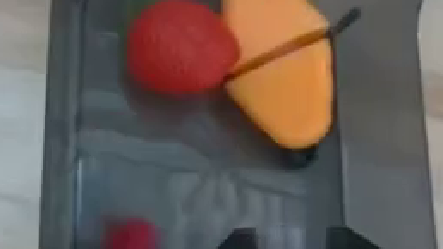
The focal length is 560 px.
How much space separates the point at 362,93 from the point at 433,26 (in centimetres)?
6.3

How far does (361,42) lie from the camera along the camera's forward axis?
0.931 ft

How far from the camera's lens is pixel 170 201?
0.775ft

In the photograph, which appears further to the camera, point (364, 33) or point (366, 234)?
point (364, 33)

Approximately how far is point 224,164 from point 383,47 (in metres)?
0.108

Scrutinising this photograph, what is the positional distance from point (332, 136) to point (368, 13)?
7.2 centimetres

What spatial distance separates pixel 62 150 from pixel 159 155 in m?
0.040

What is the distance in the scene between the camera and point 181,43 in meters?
0.218

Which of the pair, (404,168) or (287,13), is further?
(404,168)

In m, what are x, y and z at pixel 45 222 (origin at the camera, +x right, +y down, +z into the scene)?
(-0.070, 0.039, 0.221)

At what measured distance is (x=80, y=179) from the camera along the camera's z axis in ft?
0.749

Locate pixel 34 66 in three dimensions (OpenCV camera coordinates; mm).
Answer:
(-77, -24, 236)

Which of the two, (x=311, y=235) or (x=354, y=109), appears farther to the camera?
(x=354, y=109)

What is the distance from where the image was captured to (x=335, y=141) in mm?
266

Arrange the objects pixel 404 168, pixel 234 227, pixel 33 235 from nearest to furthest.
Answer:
1. pixel 33 235
2. pixel 234 227
3. pixel 404 168

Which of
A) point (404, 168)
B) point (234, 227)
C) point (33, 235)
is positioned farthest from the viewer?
point (404, 168)

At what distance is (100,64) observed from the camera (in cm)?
24.3

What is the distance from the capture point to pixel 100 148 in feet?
0.767

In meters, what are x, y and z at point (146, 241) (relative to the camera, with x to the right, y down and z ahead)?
(-0.031, 0.048, 0.228)

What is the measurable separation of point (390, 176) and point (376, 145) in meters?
0.017

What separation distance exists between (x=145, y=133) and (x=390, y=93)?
4.99 inches

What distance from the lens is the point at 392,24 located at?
0.292 m

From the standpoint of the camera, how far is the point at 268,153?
0.254 m
